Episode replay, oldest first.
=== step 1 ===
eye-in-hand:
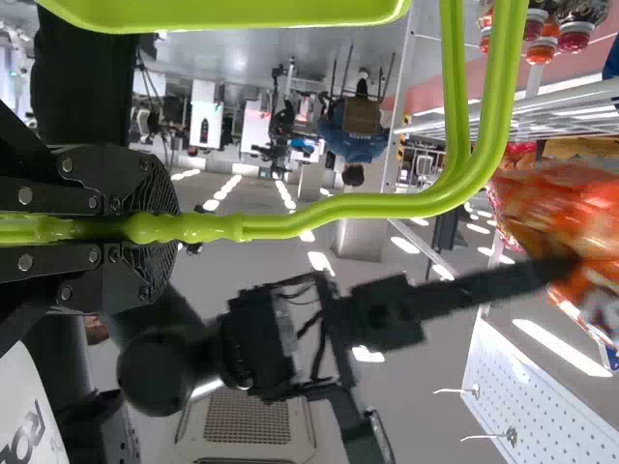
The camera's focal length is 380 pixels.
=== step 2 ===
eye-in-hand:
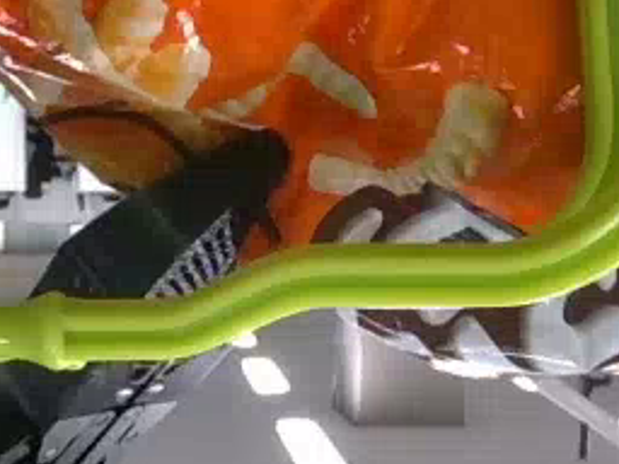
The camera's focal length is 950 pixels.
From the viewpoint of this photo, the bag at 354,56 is 0.164 m away.
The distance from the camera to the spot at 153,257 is 0.177 m.
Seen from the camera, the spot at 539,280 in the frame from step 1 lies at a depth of 0.284 m.
